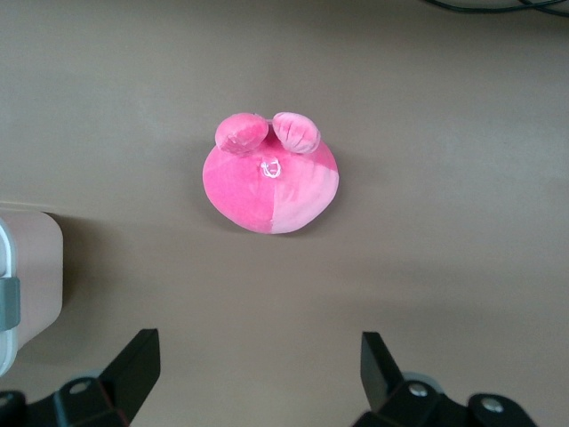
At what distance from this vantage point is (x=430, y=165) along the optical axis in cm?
54.5

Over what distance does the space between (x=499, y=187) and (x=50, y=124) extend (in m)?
0.725

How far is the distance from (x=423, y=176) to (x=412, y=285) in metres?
0.178

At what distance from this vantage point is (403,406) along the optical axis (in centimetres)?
9.7

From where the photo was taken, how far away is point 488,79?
530 mm

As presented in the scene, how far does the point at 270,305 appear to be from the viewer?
0.571 metres

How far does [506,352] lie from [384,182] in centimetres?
35.6

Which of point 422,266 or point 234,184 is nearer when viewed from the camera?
point 234,184

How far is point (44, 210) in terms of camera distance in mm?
558

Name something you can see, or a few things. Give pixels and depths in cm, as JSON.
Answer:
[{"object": "pink tub", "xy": [32, 268], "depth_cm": 46.8}, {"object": "toy", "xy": [271, 182], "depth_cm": 40.3}]

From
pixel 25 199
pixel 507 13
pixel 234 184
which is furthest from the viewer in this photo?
pixel 25 199

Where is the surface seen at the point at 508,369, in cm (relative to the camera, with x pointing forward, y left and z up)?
(57.6, -37.4, -26.2)

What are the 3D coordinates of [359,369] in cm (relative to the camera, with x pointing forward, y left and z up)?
(57.9, -12.3, -26.2)

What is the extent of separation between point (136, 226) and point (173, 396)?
300 millimetres

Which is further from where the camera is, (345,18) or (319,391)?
(319,391)

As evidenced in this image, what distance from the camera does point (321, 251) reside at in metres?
0.561

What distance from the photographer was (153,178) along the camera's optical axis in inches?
21.72

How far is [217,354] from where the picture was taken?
0.581 m
